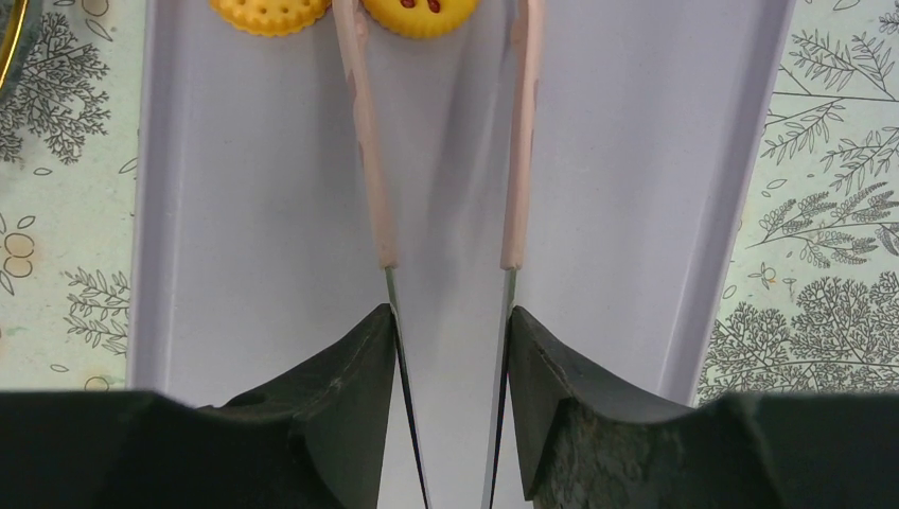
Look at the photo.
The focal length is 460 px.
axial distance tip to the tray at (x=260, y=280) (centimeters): 2.4
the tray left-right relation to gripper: left
